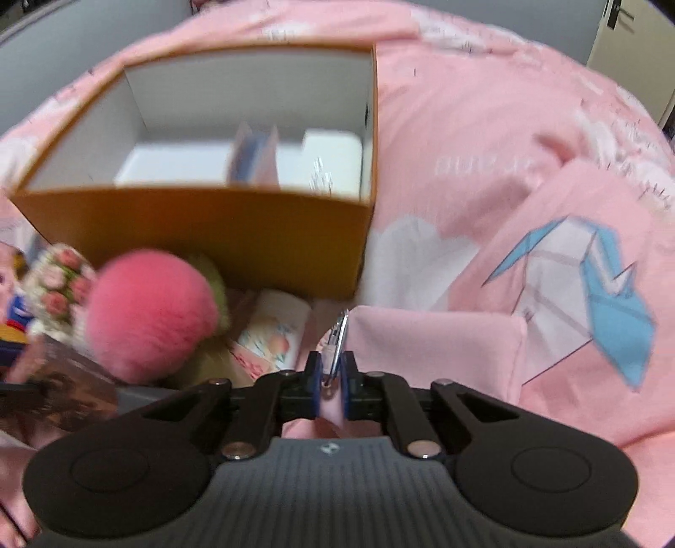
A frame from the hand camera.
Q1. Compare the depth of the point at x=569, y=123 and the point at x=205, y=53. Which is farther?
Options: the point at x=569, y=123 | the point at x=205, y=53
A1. the point at x=205, y=53

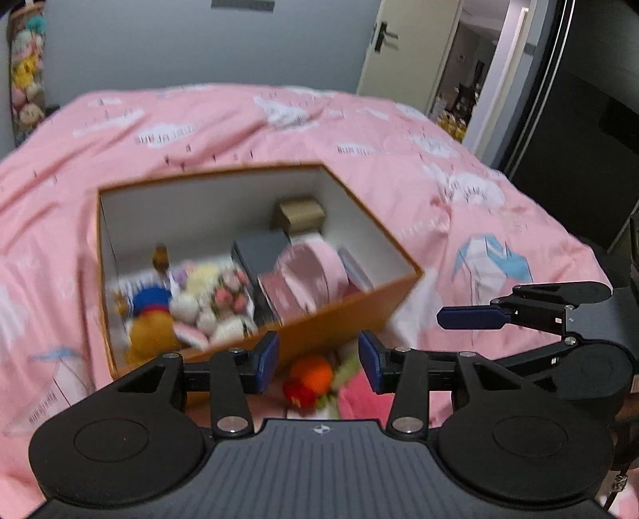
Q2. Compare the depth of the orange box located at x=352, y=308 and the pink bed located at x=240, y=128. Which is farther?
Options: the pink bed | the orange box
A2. the pink bed

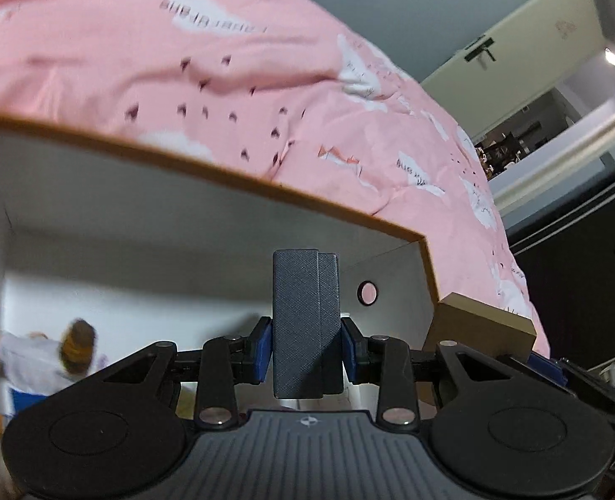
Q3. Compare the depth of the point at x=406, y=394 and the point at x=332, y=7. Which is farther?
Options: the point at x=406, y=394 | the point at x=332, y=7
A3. the point at x=332, y=7

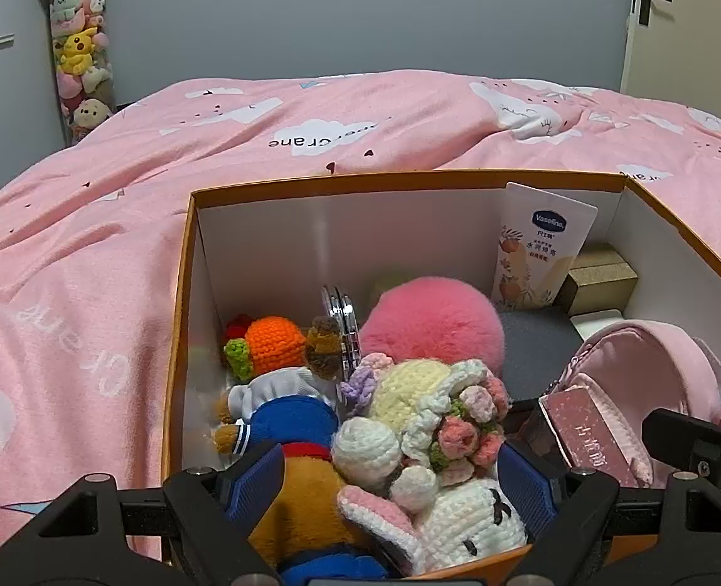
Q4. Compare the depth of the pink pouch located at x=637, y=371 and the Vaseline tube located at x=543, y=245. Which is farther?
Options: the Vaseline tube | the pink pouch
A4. the Vaseline tube

